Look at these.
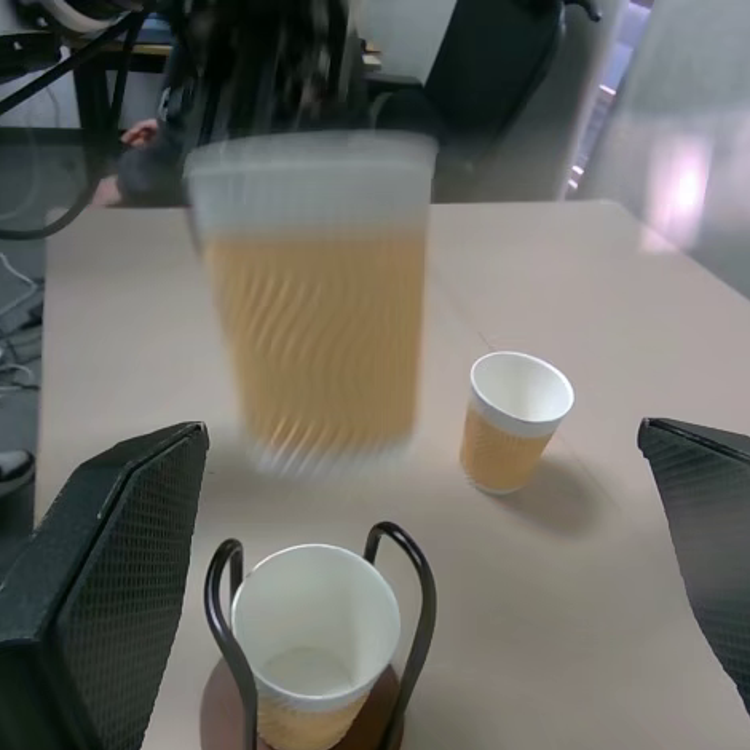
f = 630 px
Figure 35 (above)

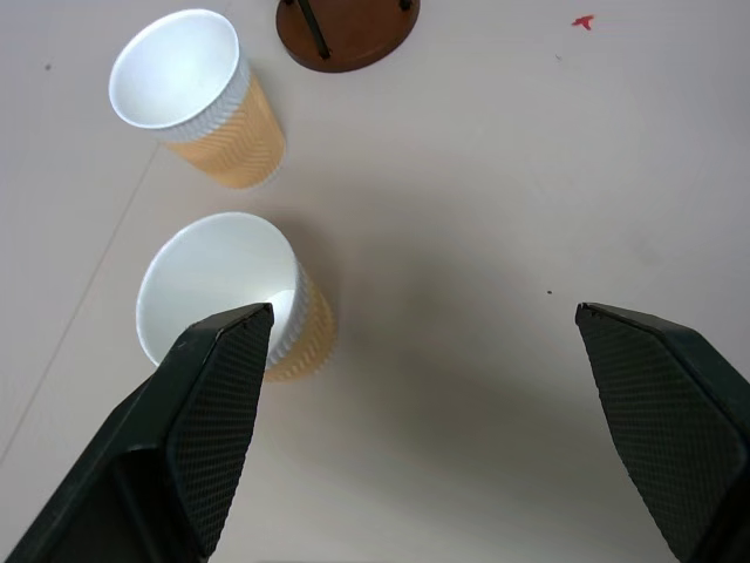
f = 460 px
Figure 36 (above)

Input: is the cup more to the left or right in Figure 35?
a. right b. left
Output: a. right
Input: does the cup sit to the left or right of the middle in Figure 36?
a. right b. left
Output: b. left
